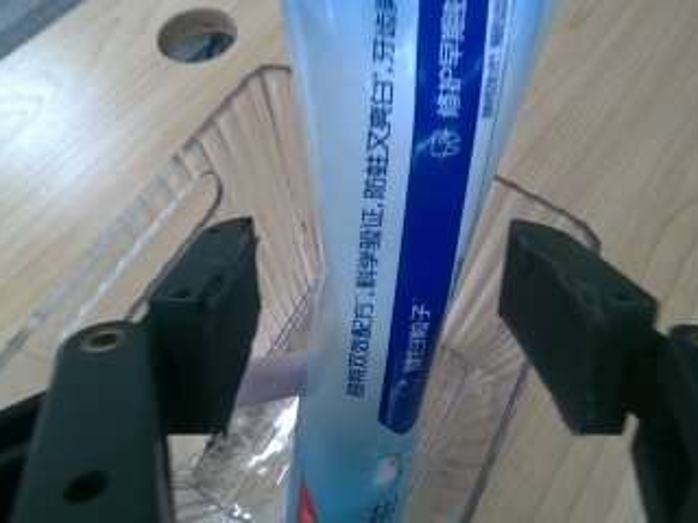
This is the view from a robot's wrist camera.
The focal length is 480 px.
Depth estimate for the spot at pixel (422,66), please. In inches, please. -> 2.8 inches.
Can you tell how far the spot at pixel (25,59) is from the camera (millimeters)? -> 282 millimeters.
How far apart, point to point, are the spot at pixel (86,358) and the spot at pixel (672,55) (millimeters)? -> 332 millimeters.
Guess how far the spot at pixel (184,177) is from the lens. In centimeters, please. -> 24.0 centimeters.
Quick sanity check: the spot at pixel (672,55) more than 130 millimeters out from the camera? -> Yes.
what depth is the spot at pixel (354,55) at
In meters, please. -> 0.072 meters.
